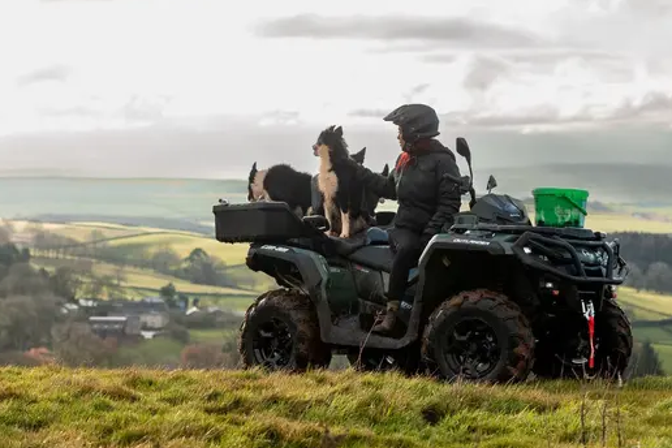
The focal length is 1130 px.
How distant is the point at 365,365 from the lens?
551 inches

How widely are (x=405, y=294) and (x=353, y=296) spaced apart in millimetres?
1025

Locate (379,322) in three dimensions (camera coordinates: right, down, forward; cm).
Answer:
(49, 111, 1272)

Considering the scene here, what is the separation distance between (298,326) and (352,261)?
992 mm

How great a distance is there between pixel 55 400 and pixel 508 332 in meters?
4.36

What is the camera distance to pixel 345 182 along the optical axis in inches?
518

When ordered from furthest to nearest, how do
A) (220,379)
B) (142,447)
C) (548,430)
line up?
(220,379) > (548,430) > (142,447)

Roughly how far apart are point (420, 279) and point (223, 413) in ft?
10.3

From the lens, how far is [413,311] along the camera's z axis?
12.1 metres

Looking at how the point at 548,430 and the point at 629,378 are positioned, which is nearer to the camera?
the point at 548,430

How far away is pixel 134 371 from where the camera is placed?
12136 mm

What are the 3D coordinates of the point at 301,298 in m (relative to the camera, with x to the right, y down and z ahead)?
(-0.41, 0.88, 13.35)

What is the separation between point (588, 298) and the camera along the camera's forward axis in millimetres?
11745

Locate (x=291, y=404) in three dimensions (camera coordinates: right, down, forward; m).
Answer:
(-0.39, 1.58, 9.87)

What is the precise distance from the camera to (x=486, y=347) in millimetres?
11494

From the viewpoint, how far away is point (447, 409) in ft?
32.3

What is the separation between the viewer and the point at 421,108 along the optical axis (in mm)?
12612

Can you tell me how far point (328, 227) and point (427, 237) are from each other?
1.58 meters

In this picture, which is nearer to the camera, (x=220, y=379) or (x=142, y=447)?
(x=142, y=447)

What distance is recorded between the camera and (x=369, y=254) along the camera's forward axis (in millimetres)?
13128

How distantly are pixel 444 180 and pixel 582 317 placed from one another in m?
2.07

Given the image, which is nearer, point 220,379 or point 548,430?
point 548,430

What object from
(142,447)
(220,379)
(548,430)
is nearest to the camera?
(142,447)
